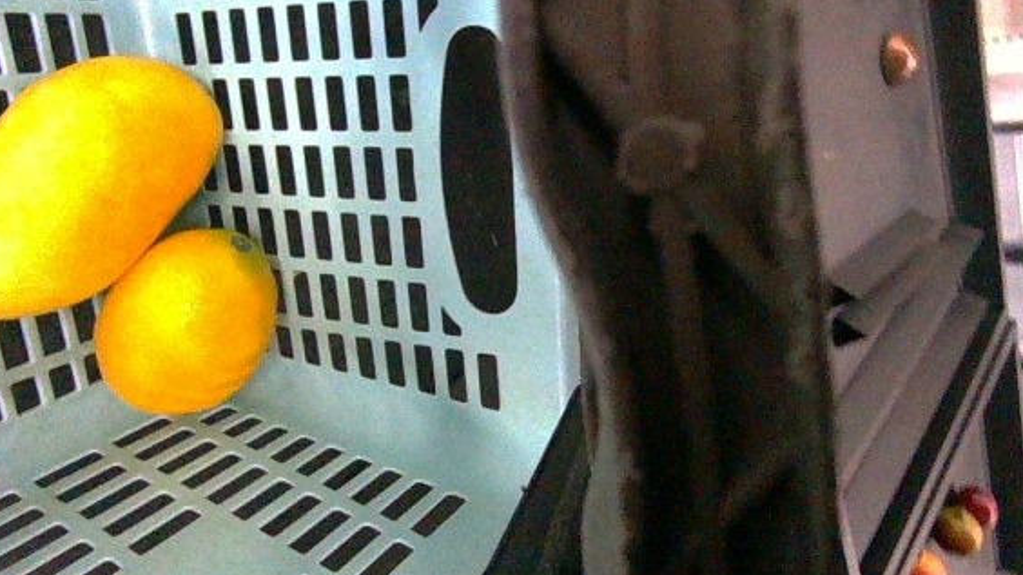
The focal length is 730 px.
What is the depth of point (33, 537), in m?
0.254
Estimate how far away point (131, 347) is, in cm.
28.3
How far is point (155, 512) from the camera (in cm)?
27.3
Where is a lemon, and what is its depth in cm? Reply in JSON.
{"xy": [184, 320], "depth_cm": 28.2}
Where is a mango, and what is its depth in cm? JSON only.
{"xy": [78, 182], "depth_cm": 24.7}
